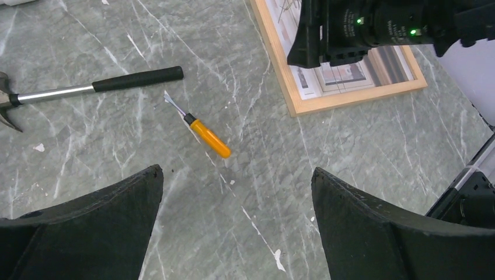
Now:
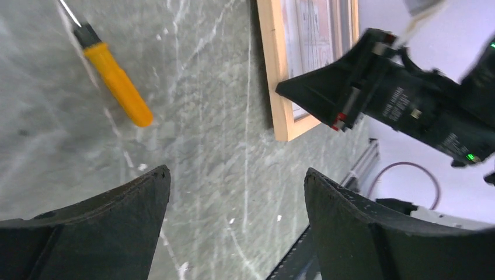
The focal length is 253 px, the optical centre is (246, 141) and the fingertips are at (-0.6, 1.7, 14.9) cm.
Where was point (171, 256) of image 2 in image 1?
[265, 243]
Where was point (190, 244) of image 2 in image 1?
[278, 235]
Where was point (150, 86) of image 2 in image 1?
[227, 134]
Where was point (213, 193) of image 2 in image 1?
[288, 196]
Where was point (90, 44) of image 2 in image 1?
[191, 122]
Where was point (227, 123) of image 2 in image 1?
[286, 145]
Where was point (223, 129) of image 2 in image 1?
[284, 150]
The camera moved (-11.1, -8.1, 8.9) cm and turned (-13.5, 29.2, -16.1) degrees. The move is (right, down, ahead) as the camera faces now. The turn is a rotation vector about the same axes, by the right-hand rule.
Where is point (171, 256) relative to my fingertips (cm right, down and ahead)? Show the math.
Same point in image 1: (265, 243)
Lens distortion: small
Corrected for the turn = (265, 243) rotated by (13.5, -29.2, 16.1) degrees = (109, 168)
Shift in y = 168 − 256 = -88 px
Pixels from centre = 168 − 141 = 27 px
Depth = (focal length × move down − pixels from centre × move ahead) ÷ shift = (253 × (-8.1) − 27 × 8.9) ÷ (-88) = (-2049.3 − 240.3) ÷ (-88) = -2289.6 ÷ (-88) = 26.0 cm
Right of the camera = (x − centre x) × depth ÷ focal length = (171 − 246) × 26.0 ÷ 253 = -7.7 cm
Down from the camera = (y − centre y) × depth ÷ focal length = (256 − 141) × 26.0 ÷ 253 = 11.8 cm
Offset = (right, down, depth) − fingertips = (-7.7, 11.8, 26.0) − (-0.6, 1.7, 14.9) = (-7.1, 10.1, 11.1) cm
Would the fingertips close on that exact spot? no
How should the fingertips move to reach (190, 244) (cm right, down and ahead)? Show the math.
Same point in image 1: (278, 235)
Lens distortion: small
Corrected for the turn = (278, 235) rotated by (13.5, -29.2, 16.1) degrees = (126, 163)
Shift in y = 163 − 244 = -81 px
Pixels from centre = 163 − 141 = 22 px
Depth = (focal length × move down − pixels from centre × move ahead) ÷ shift = (253 × (-8.1) − 22 × 8.9) ÷ (-81) = (-2049.3 − 195.8) ÷ (-81) = -2245.1 ÷ (-81) = 27.7 cm
Right of the camera ≈ -6.3 cm
Down from the camera ≈ 11.4 cm
Offset = (right, down, depth) − fingertips = (-6.3, 11.4, 27.7) − (-0.6, 1.7, 14.9) = (-5.7, 9.7, 12.8) cm
Would the fingertips close on that exact spot? no
